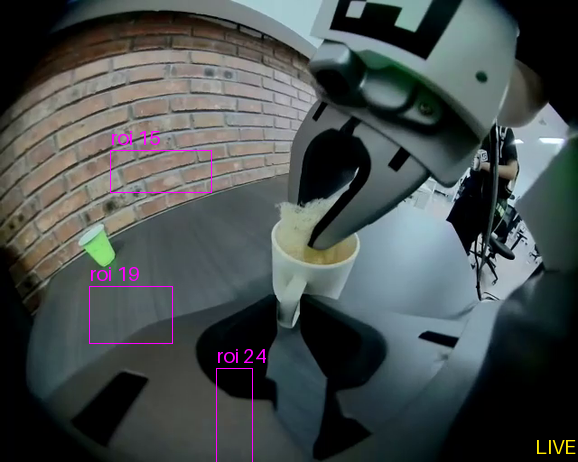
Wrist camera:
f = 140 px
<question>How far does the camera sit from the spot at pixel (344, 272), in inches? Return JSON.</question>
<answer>{"answer_in": 3.9}</answer>
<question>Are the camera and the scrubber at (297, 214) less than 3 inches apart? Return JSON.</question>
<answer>{"answer": false}</answer>
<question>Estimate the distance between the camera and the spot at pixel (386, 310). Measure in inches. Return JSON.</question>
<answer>{"answer_in": 5.7}</answer>
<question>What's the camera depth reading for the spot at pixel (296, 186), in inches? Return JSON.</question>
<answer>{"answer_in": 5.0}</answer>
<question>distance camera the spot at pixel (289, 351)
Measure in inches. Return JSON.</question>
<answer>{"answer_in": 4.6}</answer>
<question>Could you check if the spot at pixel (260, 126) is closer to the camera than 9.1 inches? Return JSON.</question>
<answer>{"answer": false}</answer>
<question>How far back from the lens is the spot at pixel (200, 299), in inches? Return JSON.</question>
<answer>{"answer_in": 6.2}</answer>
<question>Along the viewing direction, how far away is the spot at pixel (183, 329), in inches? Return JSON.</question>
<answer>{"answer_in": 4.3}</answer>
